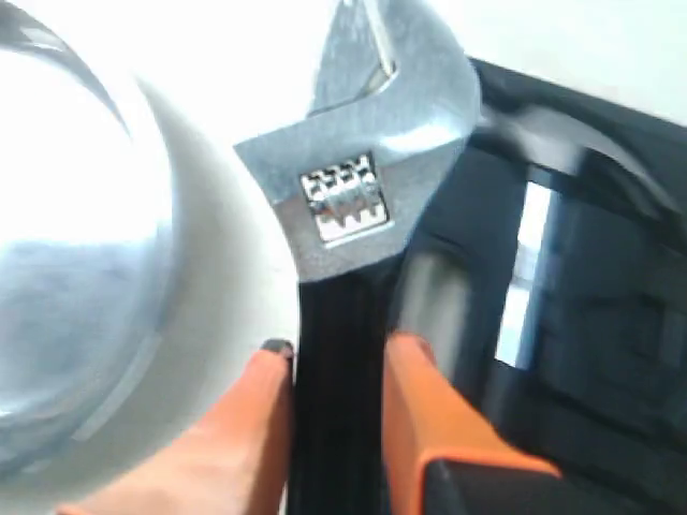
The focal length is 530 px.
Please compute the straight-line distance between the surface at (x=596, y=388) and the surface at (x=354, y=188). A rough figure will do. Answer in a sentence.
My estimate is 17 cm.

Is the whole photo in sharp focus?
No, much of it is blurry.

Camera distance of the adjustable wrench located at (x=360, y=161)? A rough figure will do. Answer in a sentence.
It's 10 cm away.

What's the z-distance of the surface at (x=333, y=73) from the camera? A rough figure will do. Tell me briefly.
Approximately 10 cm.

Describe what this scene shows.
An adjustable wrench with a silver head and a black handle is seen close up, with the orange fingers of a gripper on either side of its handle. A round, shiny metallic object is on the left, and a dark object with glossy reflections is on the right. The surface behind them is pale.

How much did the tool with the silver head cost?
The photo can't tell us that.

